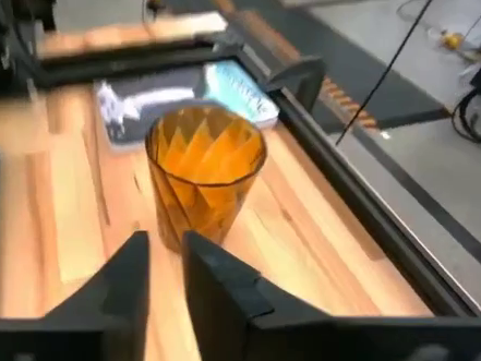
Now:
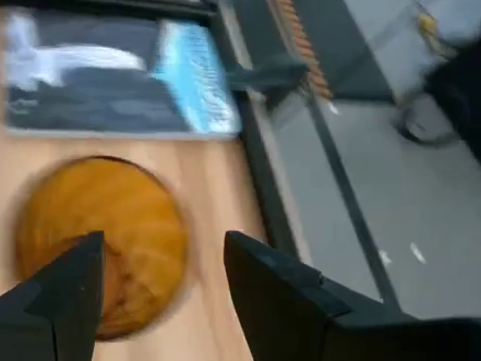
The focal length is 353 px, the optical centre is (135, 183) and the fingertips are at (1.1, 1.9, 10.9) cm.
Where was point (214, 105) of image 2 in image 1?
[254, 103]
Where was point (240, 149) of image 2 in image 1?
[293, 137]
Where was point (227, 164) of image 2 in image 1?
[288, 149]
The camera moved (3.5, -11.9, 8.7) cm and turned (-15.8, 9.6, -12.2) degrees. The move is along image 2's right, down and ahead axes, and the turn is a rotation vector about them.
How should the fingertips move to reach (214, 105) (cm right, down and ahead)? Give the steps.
Match in image 1: (254, 103)
Lens distortion: small
Without the rotation = (254, 103) rotated by (15.8, -9.6, 12.2) degrees = (225, 22)
Disparity in y = 22 − 105 = -83 px
Pixels from centre = 22 − 183 = -161 px
Depth = (focal length × move down − pixels from centre × move ahead) / disparity = (353 × (-11.9) − (-161) × 8.7) / (-83) = (-4200.7 − (-1400.7)) / (-83) = -2800 / (-83) = 33.7 cm
Right of the camera = (x − centre x) × depth / focal length = (214 − 135) × 33.7 / 353 = 7.5 cm
Down from the camera = (y − centre y) × depth / focal length = (105 − 183) × 33.7 / 353 = -7.4 cm
From the fingertips = (right, down, depth) − fingertips = (7.5, -7.4, 33.7) − (1.1, 1.9, 10.9) = (6.4, -9.3, 22.8) cm
Is that point where the fingertips would close? no
